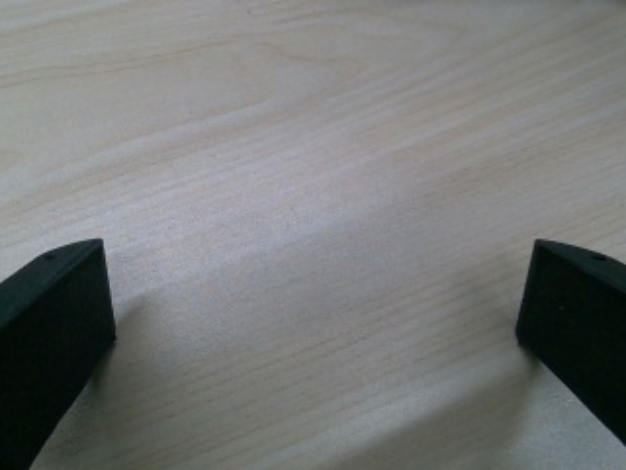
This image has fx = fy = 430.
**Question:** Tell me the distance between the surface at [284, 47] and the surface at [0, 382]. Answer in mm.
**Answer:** 141 millimeters.

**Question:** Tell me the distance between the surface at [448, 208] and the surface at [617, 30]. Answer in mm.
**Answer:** 119 millimeters.

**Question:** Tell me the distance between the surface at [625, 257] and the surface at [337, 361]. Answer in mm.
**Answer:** 89 millimeters.

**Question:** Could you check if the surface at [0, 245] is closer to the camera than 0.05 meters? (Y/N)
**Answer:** N.

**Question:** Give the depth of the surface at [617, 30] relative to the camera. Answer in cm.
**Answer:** 17.9 centimeters.

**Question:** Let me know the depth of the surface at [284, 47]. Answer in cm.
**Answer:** 15.9 centimeters.

